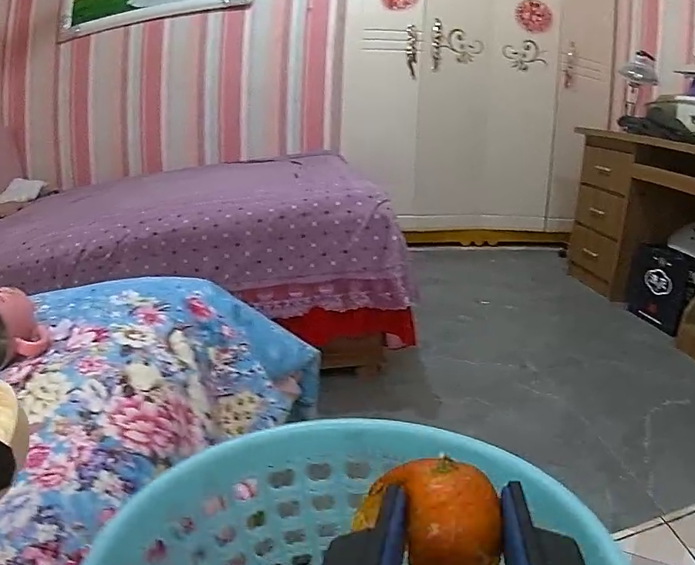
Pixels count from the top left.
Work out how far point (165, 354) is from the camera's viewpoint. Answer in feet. 1.3 ft
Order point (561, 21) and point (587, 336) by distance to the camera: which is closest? point (587, 336)
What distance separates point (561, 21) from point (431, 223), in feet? 4.7 ft
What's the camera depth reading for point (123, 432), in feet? 0.9 ft
